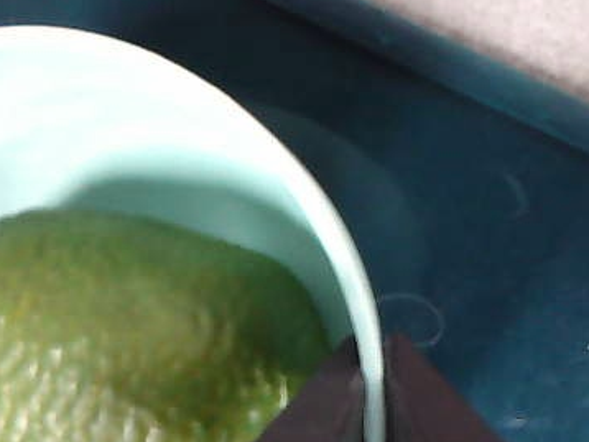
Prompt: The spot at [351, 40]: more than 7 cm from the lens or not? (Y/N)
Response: Y

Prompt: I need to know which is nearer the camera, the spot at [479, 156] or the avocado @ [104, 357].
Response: the avocado @ [104, 357]

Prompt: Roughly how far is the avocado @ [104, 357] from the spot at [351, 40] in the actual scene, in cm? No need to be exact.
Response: 9 cm

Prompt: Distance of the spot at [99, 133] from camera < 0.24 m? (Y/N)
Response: Y

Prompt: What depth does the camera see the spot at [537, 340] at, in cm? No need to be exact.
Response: 16 cm

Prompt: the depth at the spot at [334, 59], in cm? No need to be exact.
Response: 17 cm

